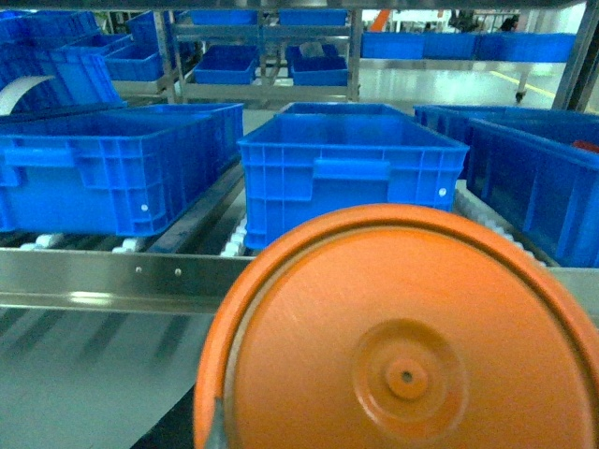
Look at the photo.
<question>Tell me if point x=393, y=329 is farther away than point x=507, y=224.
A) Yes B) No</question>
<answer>B) No</answer>
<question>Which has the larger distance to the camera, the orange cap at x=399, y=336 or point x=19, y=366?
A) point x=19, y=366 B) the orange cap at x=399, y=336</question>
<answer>A) point x=19, y=366</answer>
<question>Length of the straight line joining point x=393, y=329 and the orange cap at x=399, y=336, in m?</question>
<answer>0.003 m</answer>
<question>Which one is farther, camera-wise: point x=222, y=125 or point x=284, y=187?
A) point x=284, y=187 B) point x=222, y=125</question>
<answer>B) point x=222, y=125</answer>
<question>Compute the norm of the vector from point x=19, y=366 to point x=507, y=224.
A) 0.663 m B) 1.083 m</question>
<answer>B) 1.083 m</answer>
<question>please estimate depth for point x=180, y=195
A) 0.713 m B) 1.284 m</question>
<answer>A) 0.713 m</answer>
